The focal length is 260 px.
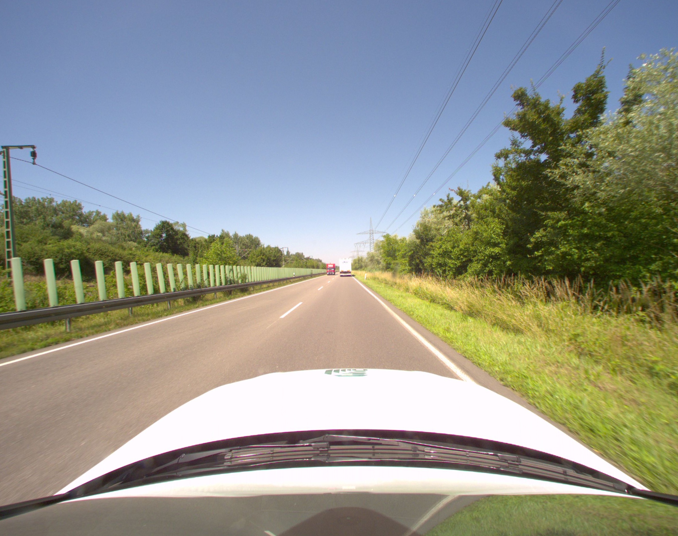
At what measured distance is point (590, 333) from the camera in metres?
4.70

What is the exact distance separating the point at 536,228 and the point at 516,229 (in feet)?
2.23

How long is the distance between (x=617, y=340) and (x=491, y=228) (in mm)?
8487

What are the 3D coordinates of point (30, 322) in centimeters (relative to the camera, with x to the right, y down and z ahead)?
(-688, 121, 597)

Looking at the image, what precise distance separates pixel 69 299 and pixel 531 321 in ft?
49.3

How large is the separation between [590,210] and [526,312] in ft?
14.1

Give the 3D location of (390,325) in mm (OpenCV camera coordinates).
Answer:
(1407, 1554, 7227)

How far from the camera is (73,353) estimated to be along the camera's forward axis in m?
5.19

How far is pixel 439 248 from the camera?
60.5ft

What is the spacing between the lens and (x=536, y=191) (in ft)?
30.2

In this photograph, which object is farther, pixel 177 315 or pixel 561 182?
pixel 177 315

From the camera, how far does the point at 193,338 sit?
6.21m

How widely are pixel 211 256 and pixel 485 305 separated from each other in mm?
19628

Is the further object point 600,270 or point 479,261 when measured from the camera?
point 479,261

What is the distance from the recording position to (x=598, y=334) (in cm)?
439

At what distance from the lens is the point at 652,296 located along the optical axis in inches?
253

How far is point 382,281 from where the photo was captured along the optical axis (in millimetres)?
29567

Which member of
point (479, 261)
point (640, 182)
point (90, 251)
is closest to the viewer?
point (640, 182)

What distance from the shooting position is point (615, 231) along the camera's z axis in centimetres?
687

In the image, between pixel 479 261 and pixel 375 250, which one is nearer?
pixel 479 261

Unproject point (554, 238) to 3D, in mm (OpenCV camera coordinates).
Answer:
(7375, -1010, 8928)

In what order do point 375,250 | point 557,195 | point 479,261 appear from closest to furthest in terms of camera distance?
1. point 557,195
2. point 479,261
3. point 375,250

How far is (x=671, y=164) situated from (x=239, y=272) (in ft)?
60.4
